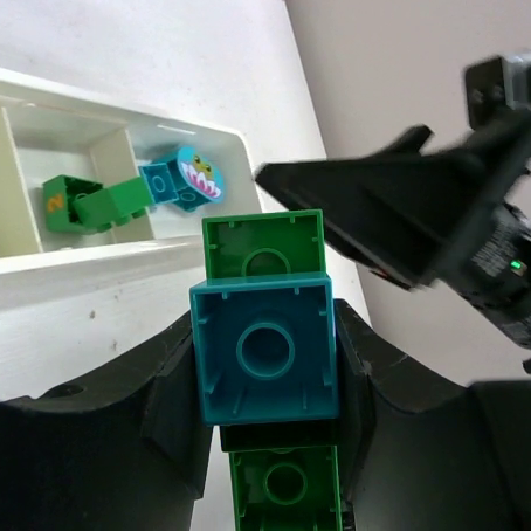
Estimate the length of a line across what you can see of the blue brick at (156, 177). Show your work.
True size ≈ 3.1 cm
Endpoints: (152, 164), (165, 201)
Apparent size = √((165 - 152)² + (201 - 164)²) = 39 px
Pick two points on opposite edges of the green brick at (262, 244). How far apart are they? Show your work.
True size ≈ 3.1 cm
Endpoints: (205, 248), (323, 240)
Apparent size = √((323 - 205)² + (248 - 240)²) = 118 px
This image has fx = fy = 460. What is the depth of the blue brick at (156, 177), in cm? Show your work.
Distance from the camera = focal length × true size / apparent size = 460 × 3.1 / 39 = 36.6 cm
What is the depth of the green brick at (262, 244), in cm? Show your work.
Distance from the camera = focal length × true size / apparent size = 460 × 3.1 / 118 = 12.1 cm
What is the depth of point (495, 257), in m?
0.25
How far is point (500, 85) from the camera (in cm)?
25.8
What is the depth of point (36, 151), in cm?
28.9
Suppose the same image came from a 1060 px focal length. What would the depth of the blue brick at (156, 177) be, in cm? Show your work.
Distance from the camera = focal length × true size / apparent size = 1060 × 3.1 / 39 = 84.3 cm
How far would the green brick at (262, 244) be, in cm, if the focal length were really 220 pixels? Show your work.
Distance from the camera = focal length × true size / apparent size = 220 × 3.1 / 118 = 5.8 cm
